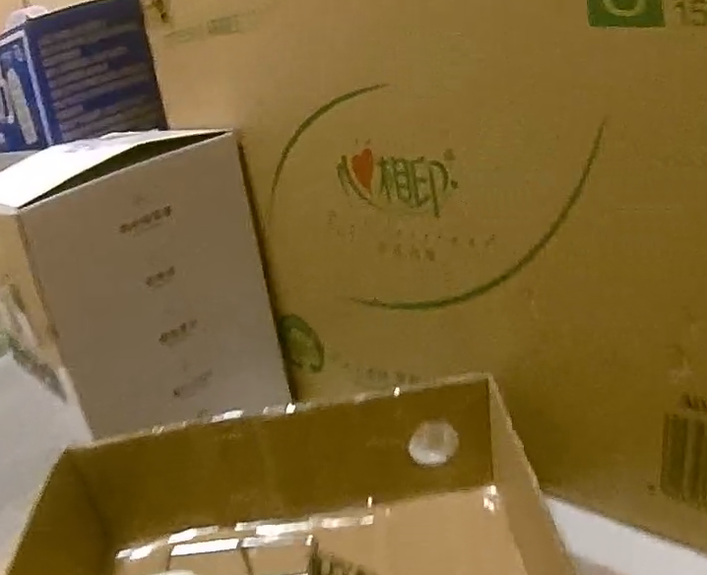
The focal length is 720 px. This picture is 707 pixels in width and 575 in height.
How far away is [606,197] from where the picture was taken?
26.7 cm

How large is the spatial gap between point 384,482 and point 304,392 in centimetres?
12.9

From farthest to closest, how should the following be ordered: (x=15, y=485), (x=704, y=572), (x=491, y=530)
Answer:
(x=15, y=485) > (x=491, y=530) > (x=704, y=572)

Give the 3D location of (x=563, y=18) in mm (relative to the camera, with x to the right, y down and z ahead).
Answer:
(74, -101, 249)

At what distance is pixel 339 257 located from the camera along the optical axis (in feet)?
1.270

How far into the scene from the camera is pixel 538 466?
1.124 feet

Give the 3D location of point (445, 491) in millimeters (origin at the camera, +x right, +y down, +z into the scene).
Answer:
(46, 100, 353)

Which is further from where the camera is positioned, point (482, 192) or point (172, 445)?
point (172, 445)

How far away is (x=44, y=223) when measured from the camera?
338 mm

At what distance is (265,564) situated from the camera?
326mm

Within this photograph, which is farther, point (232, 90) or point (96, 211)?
point (232, 90)

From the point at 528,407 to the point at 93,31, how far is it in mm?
371

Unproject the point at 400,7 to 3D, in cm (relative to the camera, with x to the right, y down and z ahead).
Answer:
(1.9, -12.0, 29.7)

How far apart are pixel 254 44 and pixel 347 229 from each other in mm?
110

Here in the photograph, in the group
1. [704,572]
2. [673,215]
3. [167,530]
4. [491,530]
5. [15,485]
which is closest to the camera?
[673,215]

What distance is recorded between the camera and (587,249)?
281mm

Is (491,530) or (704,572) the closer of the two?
(704,572)

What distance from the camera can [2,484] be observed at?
43.3 cm

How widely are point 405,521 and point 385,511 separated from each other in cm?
1.3

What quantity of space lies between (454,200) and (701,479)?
0.523 feet

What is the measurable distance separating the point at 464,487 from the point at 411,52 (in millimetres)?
208

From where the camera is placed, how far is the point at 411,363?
1.248 ft

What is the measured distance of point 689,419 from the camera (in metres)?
0.274
